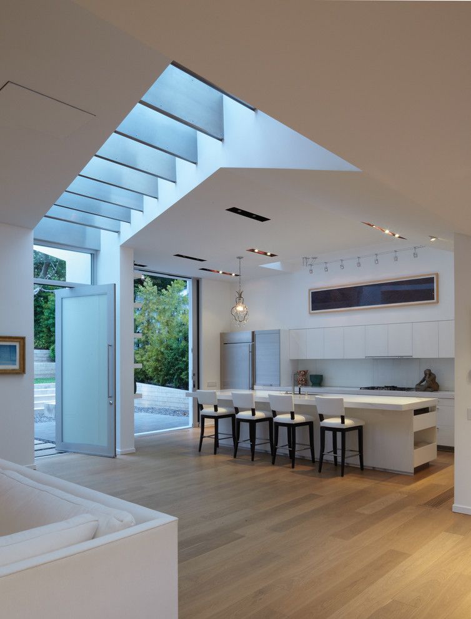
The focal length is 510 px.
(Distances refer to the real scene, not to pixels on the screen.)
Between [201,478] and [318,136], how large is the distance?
435 centimetres

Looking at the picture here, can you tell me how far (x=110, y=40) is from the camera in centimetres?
283

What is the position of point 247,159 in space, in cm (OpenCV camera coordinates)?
(10, -133, 453)

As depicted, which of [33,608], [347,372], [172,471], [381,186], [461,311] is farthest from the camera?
[347,372]

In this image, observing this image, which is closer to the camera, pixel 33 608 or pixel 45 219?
pixel 33 608

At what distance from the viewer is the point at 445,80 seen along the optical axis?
2.07m

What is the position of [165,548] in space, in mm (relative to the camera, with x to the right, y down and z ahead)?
(-291, 987, 2119)

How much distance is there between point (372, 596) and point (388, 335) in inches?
220

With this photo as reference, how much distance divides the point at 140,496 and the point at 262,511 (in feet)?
4.32

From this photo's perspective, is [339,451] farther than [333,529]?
Yes

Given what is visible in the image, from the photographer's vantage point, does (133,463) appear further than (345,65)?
Yes

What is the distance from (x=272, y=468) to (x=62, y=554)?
16.0 feet

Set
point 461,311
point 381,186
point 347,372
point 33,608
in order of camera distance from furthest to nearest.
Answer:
1. point 347,372
2. point 461,311
3. point 381,186
4. point 33,608

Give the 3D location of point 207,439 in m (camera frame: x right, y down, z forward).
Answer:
(-0.48, 2.18, 8.62)

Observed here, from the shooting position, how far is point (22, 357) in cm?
603

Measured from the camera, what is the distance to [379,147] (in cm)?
281

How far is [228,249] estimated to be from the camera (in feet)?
25.7

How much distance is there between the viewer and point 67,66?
2949mm

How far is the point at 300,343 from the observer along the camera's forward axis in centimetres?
945

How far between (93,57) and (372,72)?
1680 mm

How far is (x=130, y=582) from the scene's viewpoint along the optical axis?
1.98 meters

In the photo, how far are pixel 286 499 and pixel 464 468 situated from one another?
66.3 inches

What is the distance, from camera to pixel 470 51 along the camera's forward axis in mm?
1871
